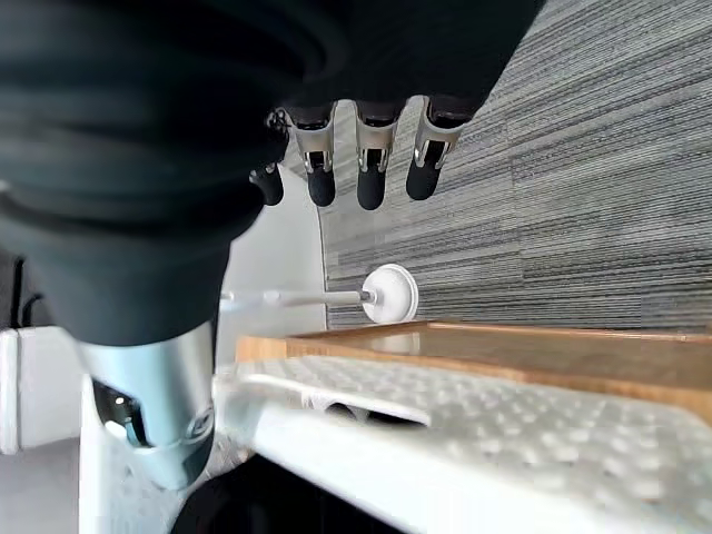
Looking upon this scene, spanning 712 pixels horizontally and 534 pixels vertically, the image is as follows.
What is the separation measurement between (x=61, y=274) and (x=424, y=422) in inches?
4.34

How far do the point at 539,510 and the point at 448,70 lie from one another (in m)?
0.104

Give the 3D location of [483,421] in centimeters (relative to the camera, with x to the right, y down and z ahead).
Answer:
(5.0, 4.7, 12.1)

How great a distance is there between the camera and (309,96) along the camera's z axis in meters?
0.082

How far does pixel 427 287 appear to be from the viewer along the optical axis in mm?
674

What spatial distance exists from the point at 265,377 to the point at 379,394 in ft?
0.205

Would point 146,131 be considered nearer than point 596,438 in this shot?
Yes

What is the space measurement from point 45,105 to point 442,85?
0.082 metres

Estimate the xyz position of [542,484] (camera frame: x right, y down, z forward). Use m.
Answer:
(0.051, 0.050, 0.088)

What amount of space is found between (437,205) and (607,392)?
0.559m

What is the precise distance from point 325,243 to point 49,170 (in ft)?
2.705

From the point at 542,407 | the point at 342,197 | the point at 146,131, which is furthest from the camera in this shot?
the point at 342,197

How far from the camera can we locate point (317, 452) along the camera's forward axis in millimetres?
110

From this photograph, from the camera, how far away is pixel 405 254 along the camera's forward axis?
713 millimetres

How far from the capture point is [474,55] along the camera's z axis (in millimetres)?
79

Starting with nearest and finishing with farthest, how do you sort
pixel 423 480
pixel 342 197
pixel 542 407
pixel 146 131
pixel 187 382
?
pixel 146 131 → pixel 187 382 → pixel 423 480 → pixel 542 407 → pixel 342 197

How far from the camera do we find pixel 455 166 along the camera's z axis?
64.6 cm

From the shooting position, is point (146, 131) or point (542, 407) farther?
point (542, 407)

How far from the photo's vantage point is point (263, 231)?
721mm

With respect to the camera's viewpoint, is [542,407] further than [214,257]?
Yes

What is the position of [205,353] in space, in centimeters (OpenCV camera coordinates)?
(-2.6, 1.3, 6.8)

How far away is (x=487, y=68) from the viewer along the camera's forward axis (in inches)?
3.36

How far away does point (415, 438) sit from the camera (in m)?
0.108
